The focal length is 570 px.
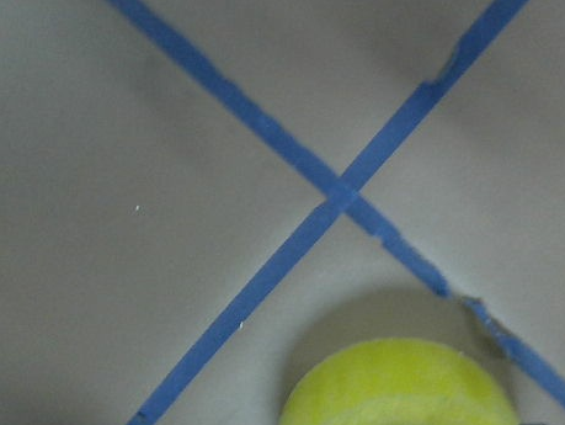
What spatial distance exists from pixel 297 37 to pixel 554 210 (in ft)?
0.407

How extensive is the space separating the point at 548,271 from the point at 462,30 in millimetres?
105

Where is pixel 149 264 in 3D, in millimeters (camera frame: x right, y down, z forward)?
(-57, 22, 247)

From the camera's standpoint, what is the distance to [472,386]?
219mm

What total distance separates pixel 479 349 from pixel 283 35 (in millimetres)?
155

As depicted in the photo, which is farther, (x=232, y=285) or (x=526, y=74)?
(x=232, y=285)

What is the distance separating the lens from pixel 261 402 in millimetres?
258

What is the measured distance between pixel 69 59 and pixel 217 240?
0.304 feet

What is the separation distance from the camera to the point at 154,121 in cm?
23.4

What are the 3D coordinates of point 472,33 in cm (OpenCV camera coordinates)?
(7.2, -6.7, 21.8)

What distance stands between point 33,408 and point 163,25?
184 millimetres

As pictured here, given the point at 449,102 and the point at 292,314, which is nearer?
the point at 449,102

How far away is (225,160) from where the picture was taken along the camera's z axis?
0.235 meters

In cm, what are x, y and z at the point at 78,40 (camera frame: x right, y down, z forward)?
(-8.0, -6.7, 22.9)

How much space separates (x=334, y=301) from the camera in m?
0.245

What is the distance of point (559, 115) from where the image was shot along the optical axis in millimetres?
222

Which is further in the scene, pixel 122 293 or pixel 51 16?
pixel 122 293

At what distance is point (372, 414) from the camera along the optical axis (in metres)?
0.203

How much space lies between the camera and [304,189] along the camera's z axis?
0.772 feet

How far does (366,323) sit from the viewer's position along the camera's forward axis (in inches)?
9.69
